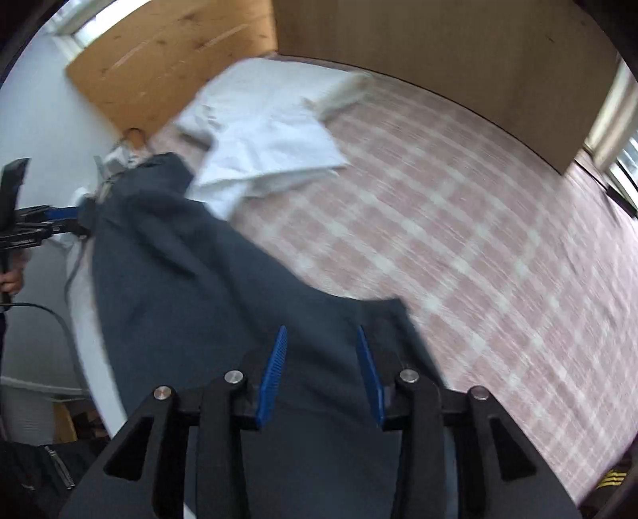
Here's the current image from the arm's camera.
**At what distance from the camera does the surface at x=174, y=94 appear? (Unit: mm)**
340 millimetres

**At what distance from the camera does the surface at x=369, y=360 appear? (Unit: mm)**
85 millimetres

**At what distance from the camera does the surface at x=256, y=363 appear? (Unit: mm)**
82 millimetres

